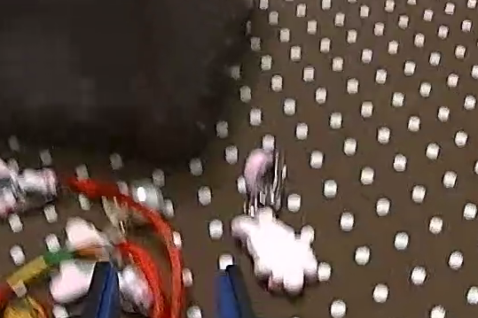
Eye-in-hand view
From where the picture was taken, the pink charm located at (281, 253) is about 150 mm away.
